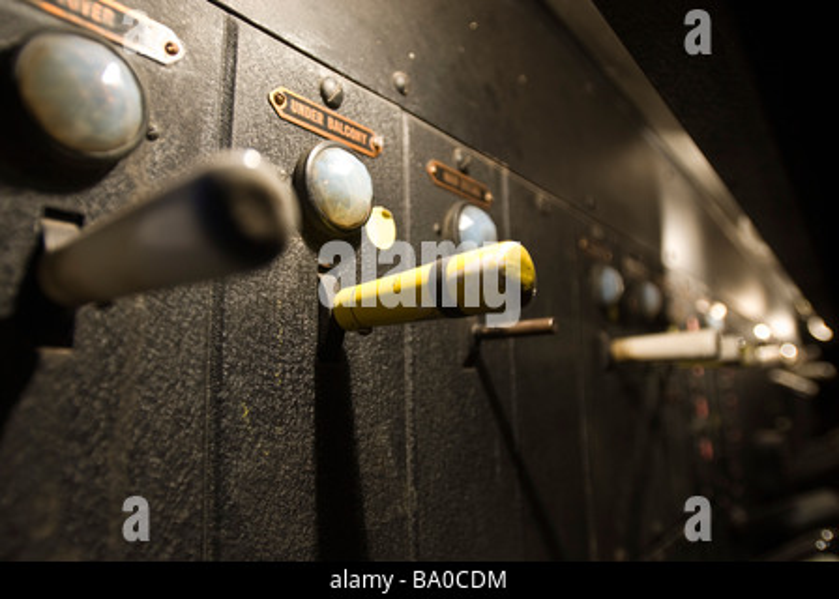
dist the switch lever at <176, 234> to the yellow lever handle at <442, 289> - 12.1 centimetres.
true width of the switch lever at <176, 234> - 2.7 centimetres.
greater camera distance (the yellow lever handle, the switch lever at <176, 234>) - The yellow lever handle.
